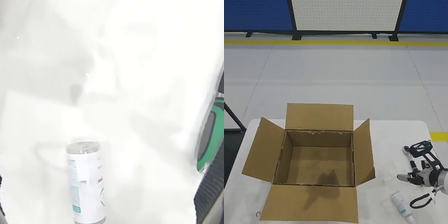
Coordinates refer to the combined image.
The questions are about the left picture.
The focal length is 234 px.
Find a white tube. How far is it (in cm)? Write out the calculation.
Position in the image: (86, 184)
Edges: (71, 199), (104, 196)
Apparent size = sqrt((104 - 71)^2 + (199 - 196)^2) = 33 px
Physical size ≈ 3.9 cm
Distance = focal length * physical size / apparent size = 234 * 3.9 / 33 = 27.7 cm
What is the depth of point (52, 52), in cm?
27.7
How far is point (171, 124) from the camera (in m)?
0.270
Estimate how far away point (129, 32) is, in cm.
25.9
